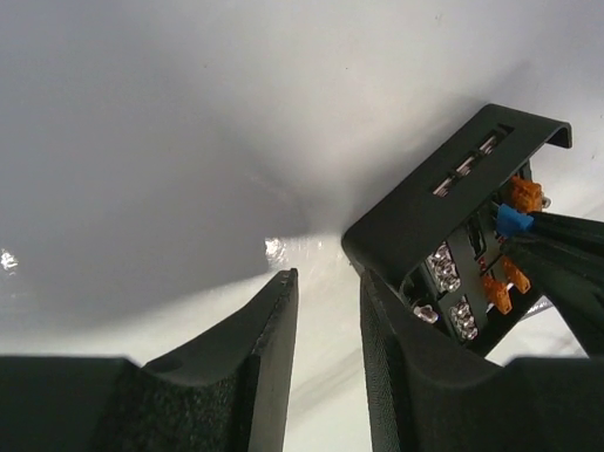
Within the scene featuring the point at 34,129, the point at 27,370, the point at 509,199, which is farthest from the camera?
the point at 509,199

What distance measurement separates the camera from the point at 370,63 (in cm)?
14.1

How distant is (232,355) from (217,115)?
0.067 metres

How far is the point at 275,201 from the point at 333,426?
0.424ft

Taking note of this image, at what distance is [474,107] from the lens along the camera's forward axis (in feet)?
0.573

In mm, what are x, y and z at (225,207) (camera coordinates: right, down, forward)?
(-22, -5, 136)

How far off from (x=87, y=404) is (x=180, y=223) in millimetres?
100

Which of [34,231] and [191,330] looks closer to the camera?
[34,231]

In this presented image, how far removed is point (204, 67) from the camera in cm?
11.5

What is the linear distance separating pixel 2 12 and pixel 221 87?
0.047 meters

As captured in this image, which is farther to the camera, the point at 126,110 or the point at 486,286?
the point at 486,286

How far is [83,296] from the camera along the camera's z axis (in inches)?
4.95

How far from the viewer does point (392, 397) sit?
0.068 metres

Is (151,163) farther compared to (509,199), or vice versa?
(509,199)

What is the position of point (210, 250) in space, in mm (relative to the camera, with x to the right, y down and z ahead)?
(-27, 7, 140)

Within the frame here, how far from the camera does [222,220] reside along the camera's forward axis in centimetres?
13.7

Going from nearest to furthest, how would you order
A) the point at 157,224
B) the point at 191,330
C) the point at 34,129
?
1. the point at 34,129
2. the point at 157,224
3. the point at 191,330

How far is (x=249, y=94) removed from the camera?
12.5 cm

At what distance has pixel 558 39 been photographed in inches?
7.26

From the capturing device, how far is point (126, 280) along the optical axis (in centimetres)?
13.0

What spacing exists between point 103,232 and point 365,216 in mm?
87

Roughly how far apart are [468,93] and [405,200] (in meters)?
0.050

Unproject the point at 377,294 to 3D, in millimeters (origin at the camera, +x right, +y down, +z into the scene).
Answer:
(19, 17, 116)
